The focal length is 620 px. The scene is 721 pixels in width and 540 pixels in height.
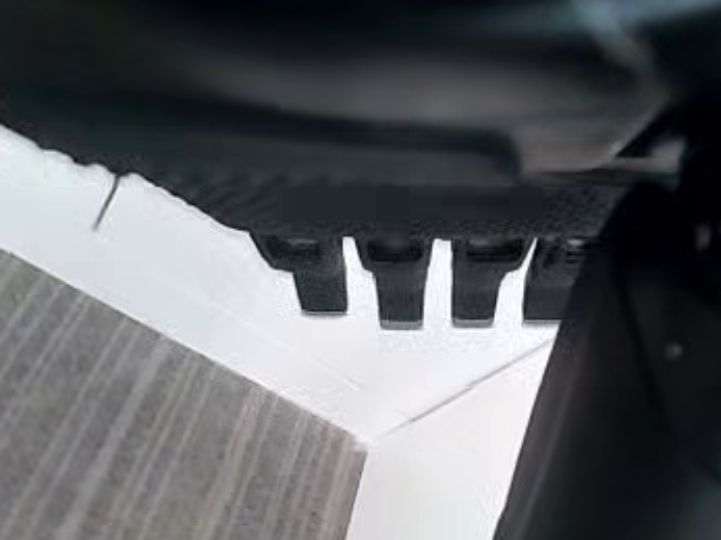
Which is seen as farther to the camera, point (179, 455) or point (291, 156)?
point (179, 455)

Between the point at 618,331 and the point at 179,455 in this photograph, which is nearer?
the point at 618,331

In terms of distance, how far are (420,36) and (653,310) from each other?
27mm

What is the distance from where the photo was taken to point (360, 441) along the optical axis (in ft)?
2.707

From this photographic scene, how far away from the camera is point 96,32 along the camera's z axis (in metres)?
0.053

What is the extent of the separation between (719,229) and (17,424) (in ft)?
2.324

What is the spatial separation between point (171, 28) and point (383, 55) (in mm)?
16

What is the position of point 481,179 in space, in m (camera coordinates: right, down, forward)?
(0.012, -0.008, 0.060)

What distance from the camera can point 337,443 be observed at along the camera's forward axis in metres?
0.814

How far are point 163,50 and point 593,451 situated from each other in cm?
4.8

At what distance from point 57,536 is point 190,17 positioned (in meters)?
0.671

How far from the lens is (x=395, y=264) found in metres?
0.114

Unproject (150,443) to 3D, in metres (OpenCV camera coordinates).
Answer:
(-0.229, 0.191, 0.689)

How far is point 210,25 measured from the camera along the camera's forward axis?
0.051m

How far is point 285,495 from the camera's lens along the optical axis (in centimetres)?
73.8

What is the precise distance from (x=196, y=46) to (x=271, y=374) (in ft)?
2.390

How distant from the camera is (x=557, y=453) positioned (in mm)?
58

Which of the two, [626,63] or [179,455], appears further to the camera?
[179,455]

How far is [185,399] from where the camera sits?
736 millimetres

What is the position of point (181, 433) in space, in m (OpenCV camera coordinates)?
(-0.202, 0.186, 0.712)

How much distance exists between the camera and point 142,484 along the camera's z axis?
2.174 ft
